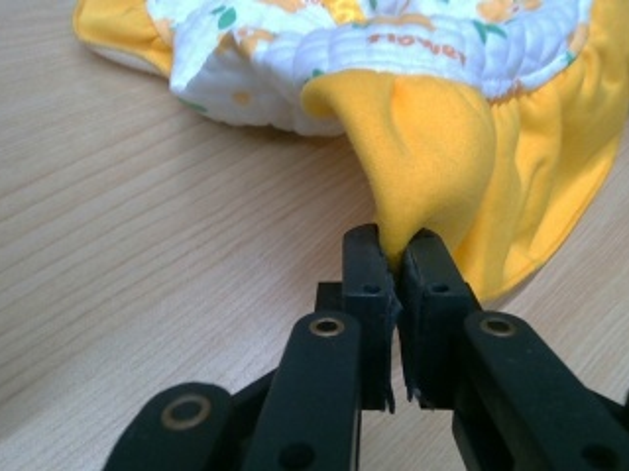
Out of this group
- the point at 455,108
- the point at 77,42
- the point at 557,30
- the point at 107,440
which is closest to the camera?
the point at 455,108

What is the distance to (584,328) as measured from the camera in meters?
0.17

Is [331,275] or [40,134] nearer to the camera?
[331,275]

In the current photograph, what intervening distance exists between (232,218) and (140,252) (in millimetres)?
37

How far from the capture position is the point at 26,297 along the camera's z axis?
6.18 inches

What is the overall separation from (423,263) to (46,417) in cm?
12.9

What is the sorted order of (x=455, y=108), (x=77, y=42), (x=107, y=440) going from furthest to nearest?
(x=77, y=42) > (x=107, y=440) > (x=455, y=108)

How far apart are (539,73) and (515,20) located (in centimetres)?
2.2

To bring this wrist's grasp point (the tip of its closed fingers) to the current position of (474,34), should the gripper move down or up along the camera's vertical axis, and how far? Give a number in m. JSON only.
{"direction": "up", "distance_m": 0.075}

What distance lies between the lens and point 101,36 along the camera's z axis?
20.8 centimetres

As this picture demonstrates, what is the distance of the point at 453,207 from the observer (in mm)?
104

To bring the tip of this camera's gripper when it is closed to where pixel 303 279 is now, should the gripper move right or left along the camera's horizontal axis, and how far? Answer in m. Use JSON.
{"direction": "left", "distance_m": 0.022}

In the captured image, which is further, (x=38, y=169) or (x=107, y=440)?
(x=38, y=169)

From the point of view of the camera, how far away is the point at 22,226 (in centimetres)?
17.0

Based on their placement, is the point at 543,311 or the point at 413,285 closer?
the point at 413,285

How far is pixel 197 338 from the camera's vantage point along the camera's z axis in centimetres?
15.4

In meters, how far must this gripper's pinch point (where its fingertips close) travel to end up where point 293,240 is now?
0.07

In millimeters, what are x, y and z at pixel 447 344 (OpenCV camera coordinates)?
(24, 20, 77)

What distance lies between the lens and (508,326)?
2.74 inches

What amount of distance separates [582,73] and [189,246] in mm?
174

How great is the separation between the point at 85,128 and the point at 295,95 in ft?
0.35

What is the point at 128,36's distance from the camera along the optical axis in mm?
208

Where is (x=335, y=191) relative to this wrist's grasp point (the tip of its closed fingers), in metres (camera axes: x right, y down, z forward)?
(-0.008, -0.027, 0.077)

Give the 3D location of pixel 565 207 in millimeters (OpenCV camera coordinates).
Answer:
(114, -13, 186)

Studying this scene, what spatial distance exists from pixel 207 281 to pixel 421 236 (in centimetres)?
9.4

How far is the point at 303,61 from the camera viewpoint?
5.26 inches

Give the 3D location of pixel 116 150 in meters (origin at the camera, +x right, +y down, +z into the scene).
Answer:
(-0.086, -0.037, 0.192)
